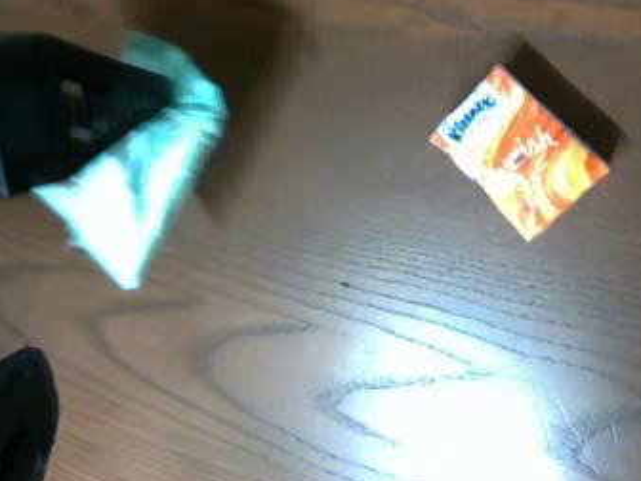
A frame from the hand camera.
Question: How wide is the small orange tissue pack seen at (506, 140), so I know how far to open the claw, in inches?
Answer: 1.8 inches.

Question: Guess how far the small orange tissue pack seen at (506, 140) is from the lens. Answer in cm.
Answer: 29.5 centimetres.

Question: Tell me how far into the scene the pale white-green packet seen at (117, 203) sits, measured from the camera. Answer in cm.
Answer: 35.5 centimetres.

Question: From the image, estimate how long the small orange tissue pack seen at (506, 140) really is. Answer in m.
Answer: 0.069 metres.

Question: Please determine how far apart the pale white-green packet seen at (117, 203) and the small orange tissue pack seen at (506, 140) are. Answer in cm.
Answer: 22.0 centimetres.

